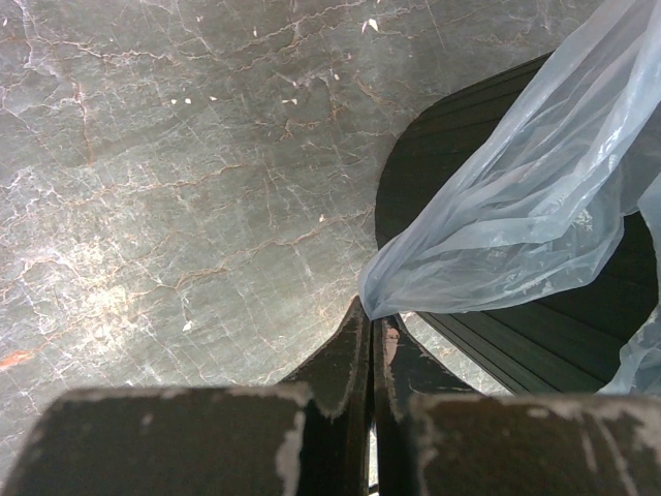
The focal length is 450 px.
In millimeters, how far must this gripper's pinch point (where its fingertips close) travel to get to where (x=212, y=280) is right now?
157

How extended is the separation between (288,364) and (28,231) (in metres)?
0.165

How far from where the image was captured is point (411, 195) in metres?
0.257

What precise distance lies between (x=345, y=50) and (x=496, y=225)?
0.191 metres

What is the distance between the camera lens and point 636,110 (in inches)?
4.73

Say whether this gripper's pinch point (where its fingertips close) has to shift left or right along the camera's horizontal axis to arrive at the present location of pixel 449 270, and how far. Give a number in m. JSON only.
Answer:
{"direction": "right", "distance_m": 0.024}

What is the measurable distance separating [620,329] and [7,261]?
284 mm

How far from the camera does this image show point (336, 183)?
11.54 inches

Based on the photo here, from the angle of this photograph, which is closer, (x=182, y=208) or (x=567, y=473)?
(x=567, y=473)

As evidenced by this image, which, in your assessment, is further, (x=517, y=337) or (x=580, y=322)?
(x=517, y=337)

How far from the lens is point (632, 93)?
119mm

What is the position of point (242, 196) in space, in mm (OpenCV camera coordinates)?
(-53, -31, 277)

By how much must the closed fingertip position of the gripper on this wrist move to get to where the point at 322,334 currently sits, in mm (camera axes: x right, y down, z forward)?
(-19, 40, 159)

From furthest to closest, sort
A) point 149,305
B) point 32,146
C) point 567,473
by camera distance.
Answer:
point 149,305 > point 32,146 > point 567,473

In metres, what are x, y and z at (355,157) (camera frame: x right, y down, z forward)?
(0.017, -0.059, 0.294)

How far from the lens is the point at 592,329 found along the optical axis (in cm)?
13.9

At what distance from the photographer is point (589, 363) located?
13.9 centimetres

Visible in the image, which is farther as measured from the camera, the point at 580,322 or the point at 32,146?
the point at 32,146

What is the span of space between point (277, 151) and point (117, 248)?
106mm

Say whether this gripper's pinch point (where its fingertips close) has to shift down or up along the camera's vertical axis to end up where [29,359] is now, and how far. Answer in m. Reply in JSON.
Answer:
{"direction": "down", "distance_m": 0.041}

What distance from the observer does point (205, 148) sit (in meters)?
0.267

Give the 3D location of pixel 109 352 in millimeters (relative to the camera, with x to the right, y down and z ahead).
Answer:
(-126, 61, 271)

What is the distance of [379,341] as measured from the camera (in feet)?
0.331

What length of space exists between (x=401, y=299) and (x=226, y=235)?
16.6cm

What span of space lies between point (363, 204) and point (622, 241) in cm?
18.2

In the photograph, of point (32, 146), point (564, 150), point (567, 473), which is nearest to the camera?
point (567, 473)

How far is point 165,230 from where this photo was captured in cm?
26.8
